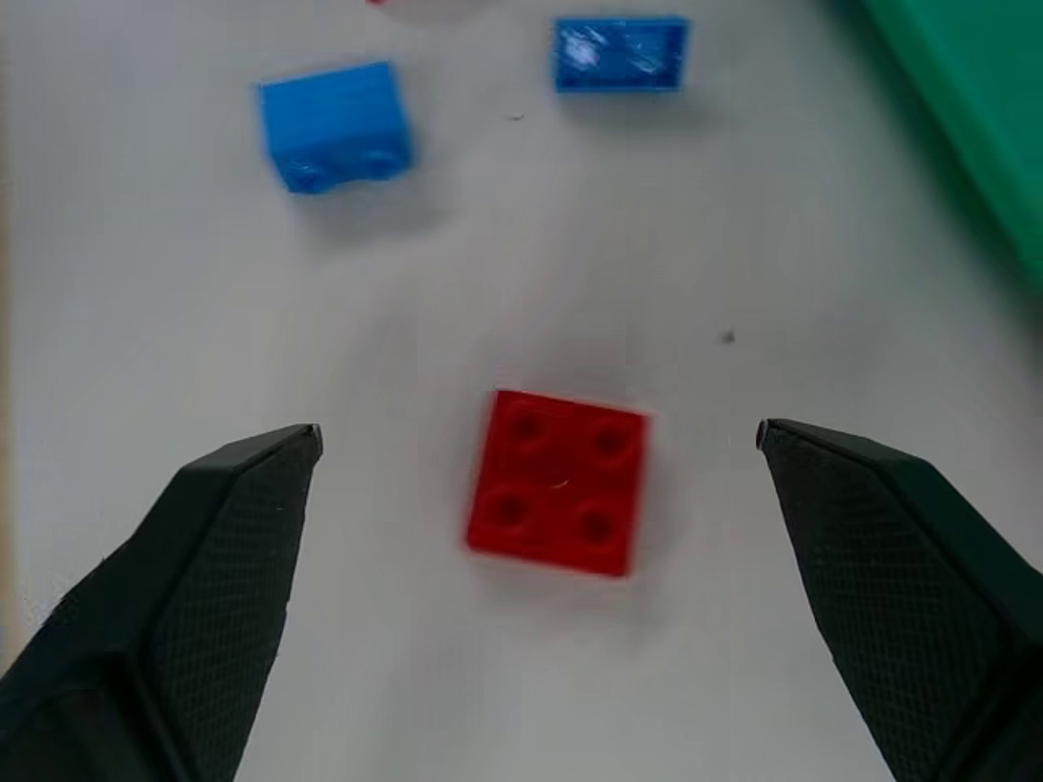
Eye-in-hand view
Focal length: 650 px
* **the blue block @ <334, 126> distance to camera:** 13.9 centimeters
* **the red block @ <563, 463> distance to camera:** 12.0 centimeters
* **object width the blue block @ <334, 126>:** 3.0 centimeters
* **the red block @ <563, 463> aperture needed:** 2.9 centimeters
